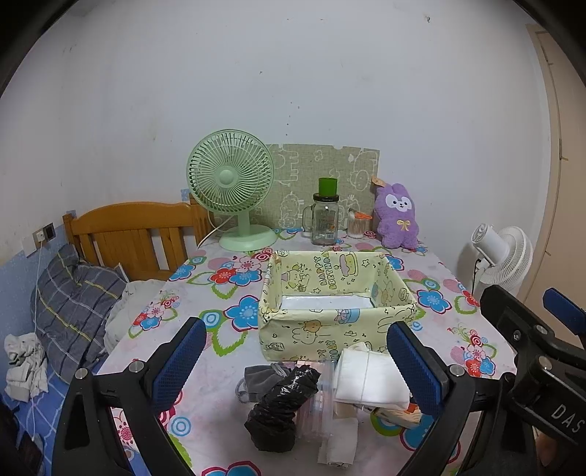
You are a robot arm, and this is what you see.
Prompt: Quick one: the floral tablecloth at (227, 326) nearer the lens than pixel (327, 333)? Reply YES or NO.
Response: NO

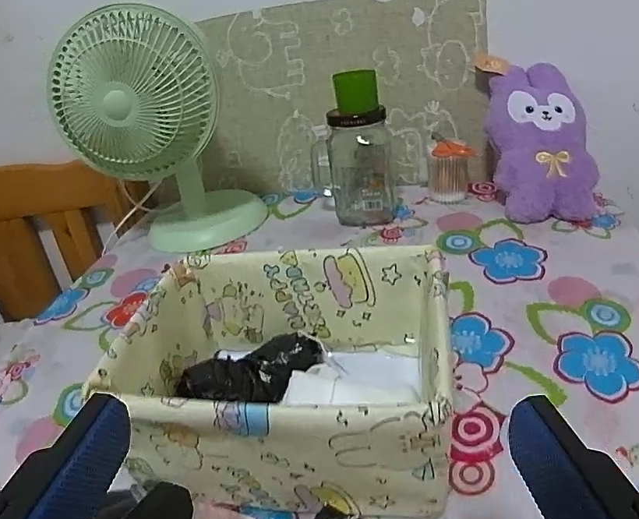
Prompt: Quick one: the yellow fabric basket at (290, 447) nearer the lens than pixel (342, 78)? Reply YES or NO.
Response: YES

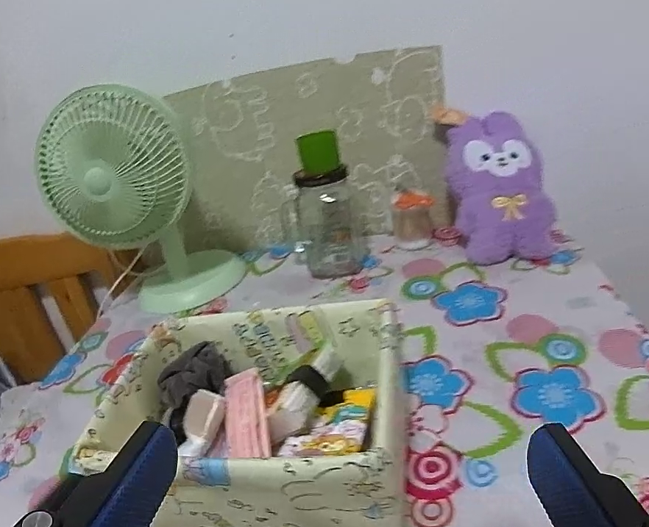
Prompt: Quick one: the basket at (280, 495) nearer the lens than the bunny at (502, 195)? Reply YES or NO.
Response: YES

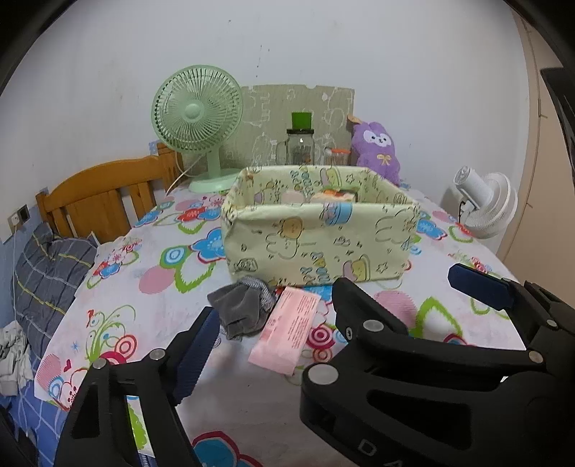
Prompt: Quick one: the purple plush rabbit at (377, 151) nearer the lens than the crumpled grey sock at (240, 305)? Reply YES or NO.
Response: NO

